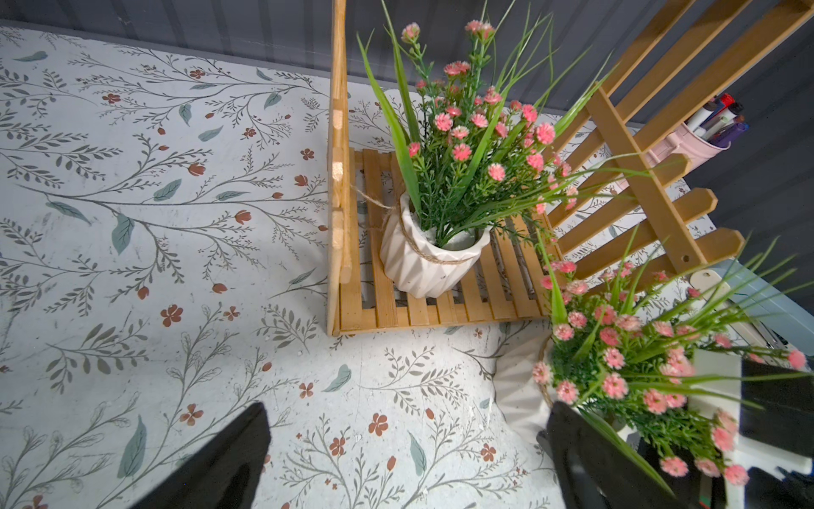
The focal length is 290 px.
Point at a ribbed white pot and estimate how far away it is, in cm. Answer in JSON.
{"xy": [425, 278], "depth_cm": 25.4}
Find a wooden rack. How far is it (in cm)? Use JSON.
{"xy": [513, 301], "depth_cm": 32.0}
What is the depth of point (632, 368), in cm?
18.5
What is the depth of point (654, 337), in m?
0.18
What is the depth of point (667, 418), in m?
0.17
